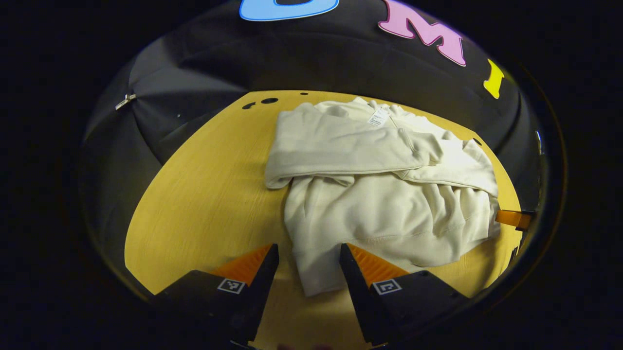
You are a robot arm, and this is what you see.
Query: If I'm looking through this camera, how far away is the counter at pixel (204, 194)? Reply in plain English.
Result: About 19.9 cm from the camera.
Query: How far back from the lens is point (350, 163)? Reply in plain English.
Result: 19.8 cm.
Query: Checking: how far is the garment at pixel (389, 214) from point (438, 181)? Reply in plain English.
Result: Estimated: 11.2 cm.
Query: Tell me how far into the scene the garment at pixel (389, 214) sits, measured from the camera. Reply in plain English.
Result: Somewhere near 16.2 cm.
